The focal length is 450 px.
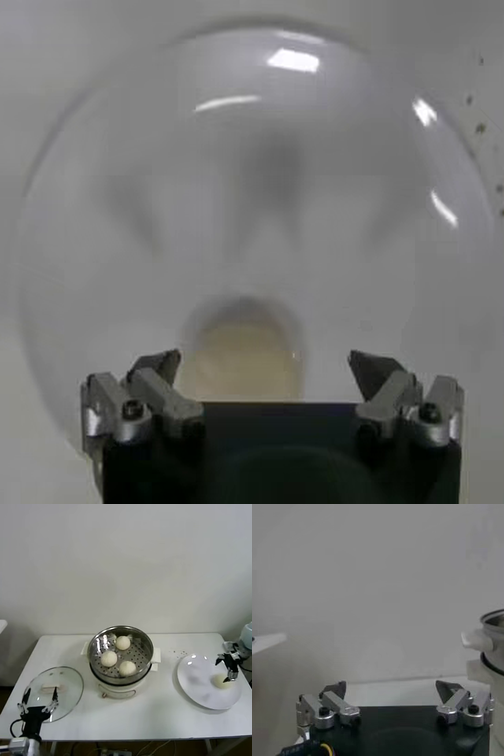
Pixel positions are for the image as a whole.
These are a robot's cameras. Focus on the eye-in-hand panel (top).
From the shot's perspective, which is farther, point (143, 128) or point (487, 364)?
point (487, 364)

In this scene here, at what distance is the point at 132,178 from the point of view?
0.967 ft

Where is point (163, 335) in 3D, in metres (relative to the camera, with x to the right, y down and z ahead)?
(-0.060, 0.057, 0.304)

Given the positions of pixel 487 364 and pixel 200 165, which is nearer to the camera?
pixel 200 165

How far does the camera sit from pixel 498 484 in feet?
1.12

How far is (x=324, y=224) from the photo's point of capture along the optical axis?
12.48 inches

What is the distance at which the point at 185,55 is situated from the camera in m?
0.28

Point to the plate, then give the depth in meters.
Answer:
(77, 246), 0.289 meters

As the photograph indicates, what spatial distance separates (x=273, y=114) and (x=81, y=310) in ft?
0.60

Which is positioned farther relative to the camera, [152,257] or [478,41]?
[478,41]

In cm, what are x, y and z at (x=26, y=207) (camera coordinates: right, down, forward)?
(-14.1, -2.8, 27.6)

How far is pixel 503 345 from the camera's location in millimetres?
339

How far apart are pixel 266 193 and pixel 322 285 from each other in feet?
0.25

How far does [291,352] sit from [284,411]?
0.15 m

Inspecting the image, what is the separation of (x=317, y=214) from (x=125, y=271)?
137 mm

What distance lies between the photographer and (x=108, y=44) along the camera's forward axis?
0.30m

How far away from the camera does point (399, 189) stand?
32.1 centimetres

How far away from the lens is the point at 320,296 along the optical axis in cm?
31.8
